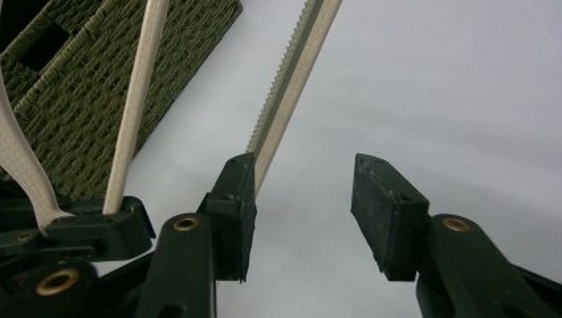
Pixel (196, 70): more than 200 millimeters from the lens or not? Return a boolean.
true
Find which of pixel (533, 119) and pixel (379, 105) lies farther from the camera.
pixel (379, 105)
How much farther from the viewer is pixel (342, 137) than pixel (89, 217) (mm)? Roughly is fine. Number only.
114
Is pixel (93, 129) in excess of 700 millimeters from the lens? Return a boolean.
false
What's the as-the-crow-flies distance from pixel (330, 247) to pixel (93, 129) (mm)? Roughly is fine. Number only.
278
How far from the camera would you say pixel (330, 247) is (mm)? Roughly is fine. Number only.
194
